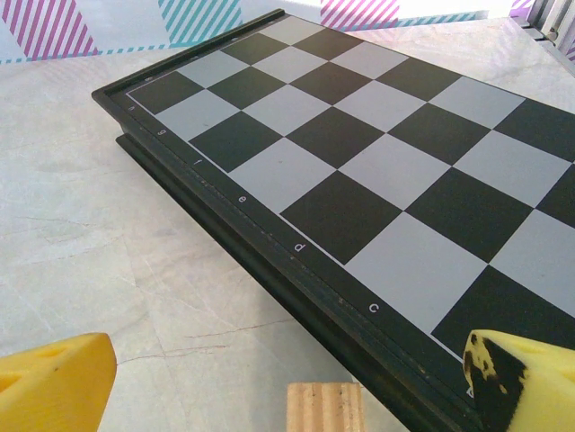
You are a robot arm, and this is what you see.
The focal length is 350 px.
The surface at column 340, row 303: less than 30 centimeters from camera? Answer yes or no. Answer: Yes.
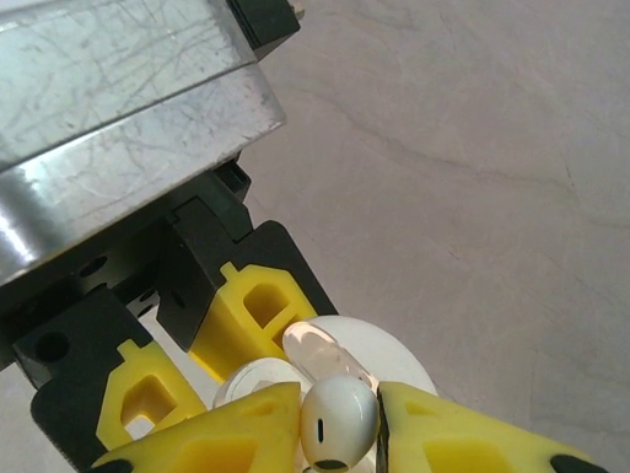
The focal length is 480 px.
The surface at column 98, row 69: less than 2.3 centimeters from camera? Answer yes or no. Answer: No.
